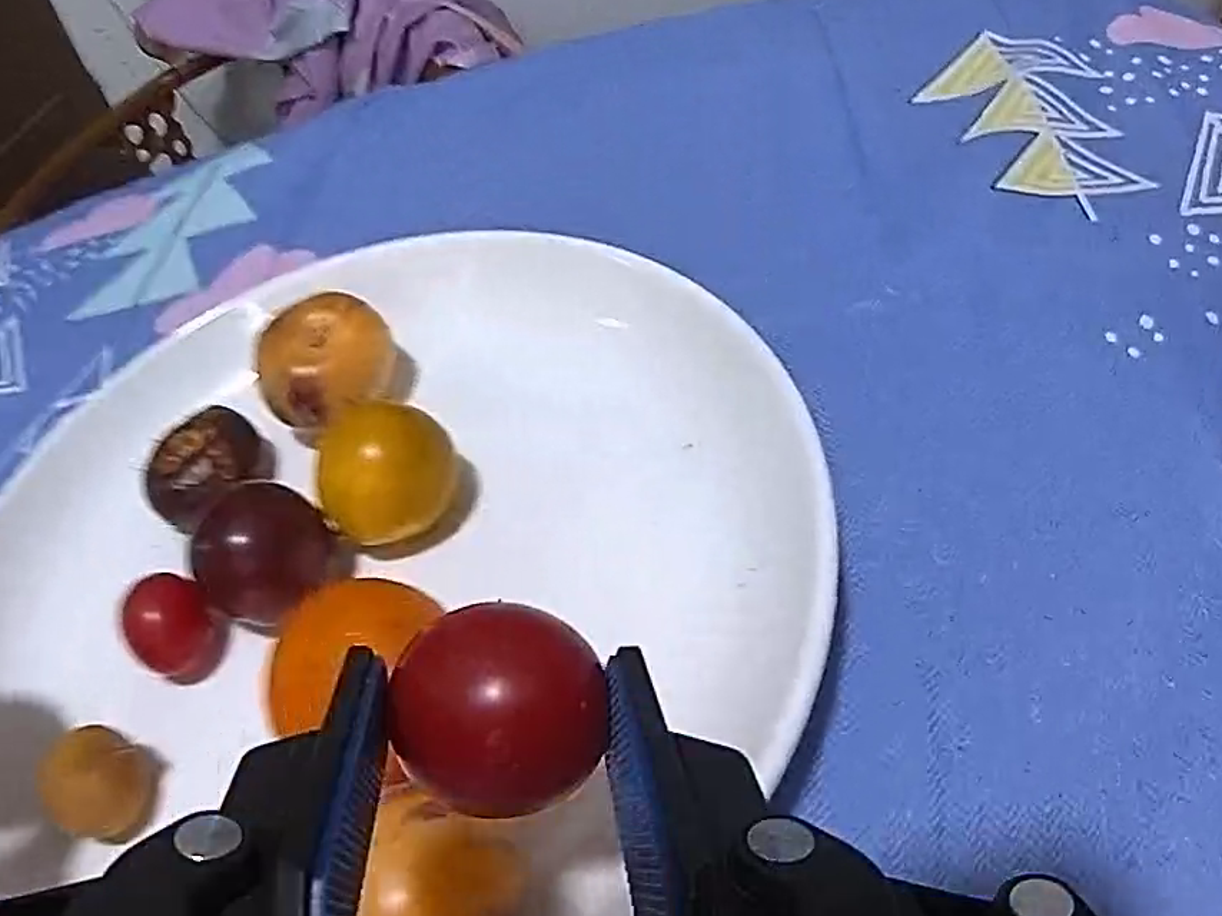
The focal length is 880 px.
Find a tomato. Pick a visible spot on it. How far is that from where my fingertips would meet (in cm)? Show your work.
Where the fingertips would meet: at (504, 695), depth ≈ 12.9 cm
Tomato: at (497, 729), depth ≈ 10.5 cm
Forward = object depth − fingertip depth = 10.5 − 12.9 = -2.4 cm
Right of the fingertips ≈ -0.1 cm
Down from the fingertips ≈ -0.2 cm
Straight-line distance = √(forward² + right² + down²) = √((-2.4)² + (-0.1)² + (-0.2)²) = 2.4 cm
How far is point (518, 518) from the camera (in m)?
0.23
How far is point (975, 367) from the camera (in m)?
0.23
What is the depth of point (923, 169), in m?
0.29
